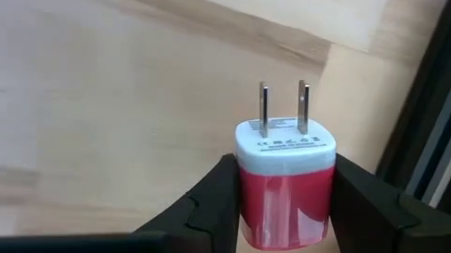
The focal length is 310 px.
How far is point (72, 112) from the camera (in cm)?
11.0
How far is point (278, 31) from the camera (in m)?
0.12
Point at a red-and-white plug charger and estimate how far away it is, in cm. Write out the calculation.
Pixel: (284, 145)
Edges: (240, 168), (335, 163)
Size in the image = √((335 - 240)² + (168 - 163)²) = 95 px
True size ≈ 2.8 cm
Depth = focal length · true size / size in the image = 310 · 2.8 / 95 = 9.1 cm
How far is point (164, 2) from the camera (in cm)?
10.6
